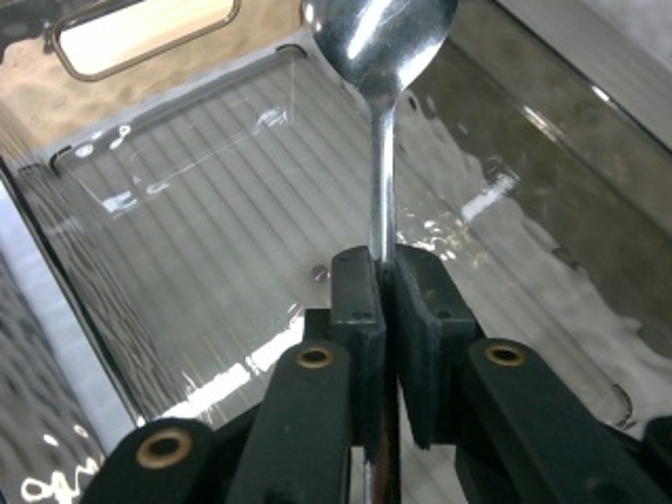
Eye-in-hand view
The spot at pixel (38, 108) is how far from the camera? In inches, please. Approx. 8.0 inches.
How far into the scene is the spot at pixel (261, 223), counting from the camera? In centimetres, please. Approx. 21.6 centimetres.
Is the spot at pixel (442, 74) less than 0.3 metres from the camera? Yes.
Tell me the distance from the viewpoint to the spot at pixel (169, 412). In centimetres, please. Approx. 17.9 centimetres.
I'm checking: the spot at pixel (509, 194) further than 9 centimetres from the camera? Yes.
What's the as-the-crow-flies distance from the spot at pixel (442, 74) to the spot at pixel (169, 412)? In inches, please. Approx. 6.8 inches.
